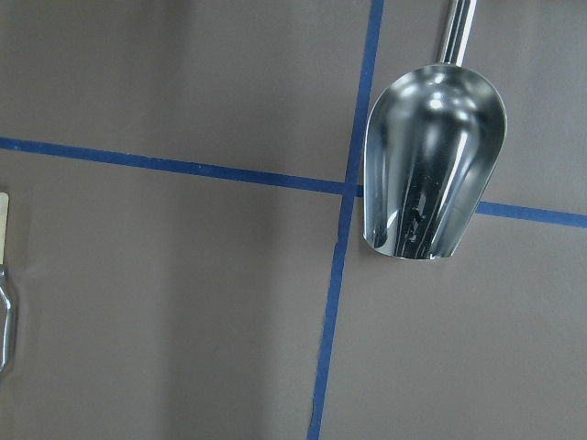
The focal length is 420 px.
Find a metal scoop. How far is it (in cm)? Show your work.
Position in the image: (433, 159)
Edges: (392, 256), (472, 25)
Size in the image = sqrt((472 - 392)^2 + (256 - 25)^2) = 244 px
Actual size: about 19.3 cm
Depth = focal length * actual size / size in the image = 420 * 19.3 / 244 = 33.2 cm
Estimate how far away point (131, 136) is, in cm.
35.7
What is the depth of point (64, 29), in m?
0.36
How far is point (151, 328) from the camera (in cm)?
36.3
